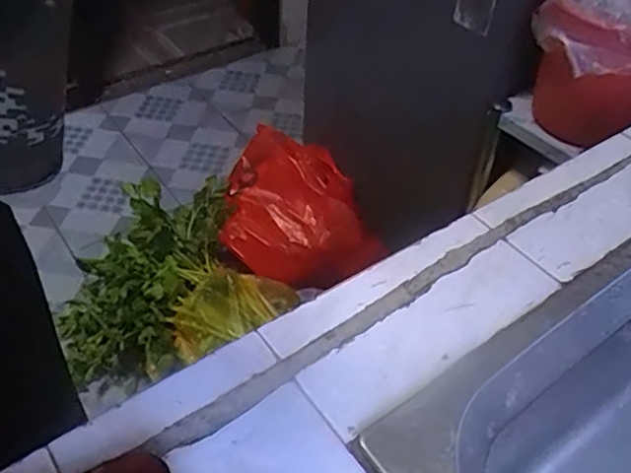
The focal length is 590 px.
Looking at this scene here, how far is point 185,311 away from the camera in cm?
111.7

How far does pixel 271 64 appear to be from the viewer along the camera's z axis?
1.942 meters

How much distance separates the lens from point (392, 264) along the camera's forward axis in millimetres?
474

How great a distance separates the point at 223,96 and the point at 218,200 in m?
0.660

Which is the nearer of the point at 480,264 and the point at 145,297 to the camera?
the point at 480,264

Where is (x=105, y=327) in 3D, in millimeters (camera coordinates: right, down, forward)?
(-410, 178, 1145)

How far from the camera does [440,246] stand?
0.486 metres

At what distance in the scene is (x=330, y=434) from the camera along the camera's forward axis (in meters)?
0.375

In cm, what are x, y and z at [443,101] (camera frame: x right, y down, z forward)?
(22.8, -24.0, 104.4)

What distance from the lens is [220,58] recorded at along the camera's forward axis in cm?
200.4

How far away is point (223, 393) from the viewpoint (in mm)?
388

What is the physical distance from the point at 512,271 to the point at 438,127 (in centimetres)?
65.4

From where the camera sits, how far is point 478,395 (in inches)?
15.22

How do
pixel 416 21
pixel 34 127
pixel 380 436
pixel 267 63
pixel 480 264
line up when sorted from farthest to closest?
pixel 267 63, pixel 416 21, pixel 480 264, pixel 380 436, pixel 34 127

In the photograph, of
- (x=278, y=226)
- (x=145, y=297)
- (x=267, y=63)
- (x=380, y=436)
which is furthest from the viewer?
(x=267, y=63)

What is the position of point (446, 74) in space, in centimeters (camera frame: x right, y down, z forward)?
(22.4, -27.8, 100.5)

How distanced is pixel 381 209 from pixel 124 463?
102.9 centimetres

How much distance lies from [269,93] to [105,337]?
0.998 metres

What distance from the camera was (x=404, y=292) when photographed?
45.4cm

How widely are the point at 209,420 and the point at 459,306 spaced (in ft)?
0.668

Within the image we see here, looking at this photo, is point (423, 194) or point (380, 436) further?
point (423, 194)

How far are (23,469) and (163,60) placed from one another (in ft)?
5.897

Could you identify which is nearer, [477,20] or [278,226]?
[477,20]
